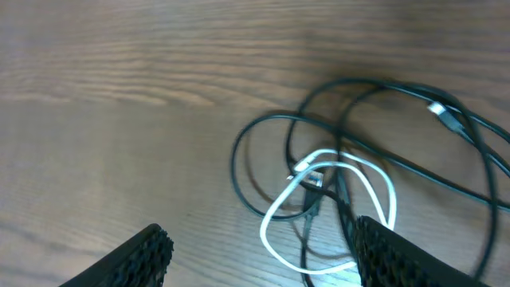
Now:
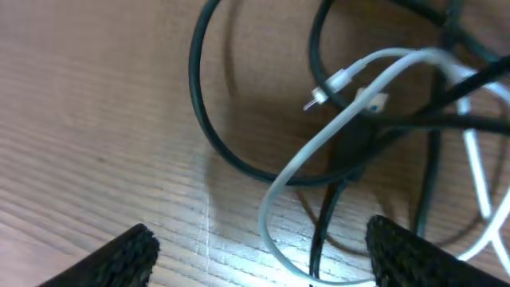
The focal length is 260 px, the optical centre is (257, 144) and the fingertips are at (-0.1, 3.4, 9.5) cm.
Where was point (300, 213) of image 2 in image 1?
[293, 235]
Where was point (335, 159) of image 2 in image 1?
[305, 207]
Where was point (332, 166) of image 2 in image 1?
[305, 209]
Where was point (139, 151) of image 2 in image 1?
[208, 209]
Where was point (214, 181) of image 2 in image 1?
[247, 222]
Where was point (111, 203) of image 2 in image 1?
[195, 238]
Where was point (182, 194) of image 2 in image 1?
[231, 230]
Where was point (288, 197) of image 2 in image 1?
[286, 227]
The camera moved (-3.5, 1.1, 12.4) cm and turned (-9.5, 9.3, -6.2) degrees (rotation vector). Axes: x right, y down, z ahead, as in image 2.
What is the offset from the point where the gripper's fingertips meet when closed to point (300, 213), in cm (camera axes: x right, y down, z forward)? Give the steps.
Same point in image 1: (293, 235)
Lens distortion: small
Without the rotation = (293, 235) rotated by (9.5, -9.3, 6.2) degrees = (243, 189)
Parallax in x = 243 − 300 = -57 px
Pixels from centre = 243 − 257 = -14 px
Depth = (focal length × move right − pixels from centre × move ahead) / parallax = (260 × (-3.5) − (-14) × 12.4) / (-57) = (-910 − (-173.6)) / (-57) = -736.4 / (-57) = 12.9 cm
Right of the camera = (x − centre x) × depth / focal length = (300 − 257) × 12.9 / 260 = 2.1 cm
Down from the camera = (y − centre y) × depth / focal length = (213 − 144) × 12.9 / 260 = 3.4 cm
From the fingertips = (right, down, depth) − fingertips = (2.1, 3.4, 12.9) − (-0.1, 3.4, 9.5) = (2.2, 0.0, 3.4) cm
Between the fingers? no
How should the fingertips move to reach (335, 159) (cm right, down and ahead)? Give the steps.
Same point in image 1: (305, 207)
Lens distortion: small
Without the rotation = (305, 207) rotated by (9.5, -9.3, 6.2) degrees = (257, 164)
Parallax in x = 257 − 335 = -78 px
Pixels from centre = 257 − 257 = 0 px
Depth = (focal length × move right − pixels from centre × move ahead) / parallax = (260 × (-3.5) − 0 × 12.4) / (-78) = (-910 − 0) / (-78) = -910 / (-78) = 11.7 cm
Right of the camera = (x − centre x) × depth / focal length = (335 − 257) × 11.7 / 260 = 3.5 cm
Down from the camera = (y − centre y) × depth / focal length = (159 − 144) × 11.7 / 260 = 0.7 cm
From the fingertips = (right, down, depth) − fingertips = (3.5, 0.7, 11.7) − (-0.1, 3.4, 9.5) = (3.6, -2.7, 2.2) cm
Between the fingers? no
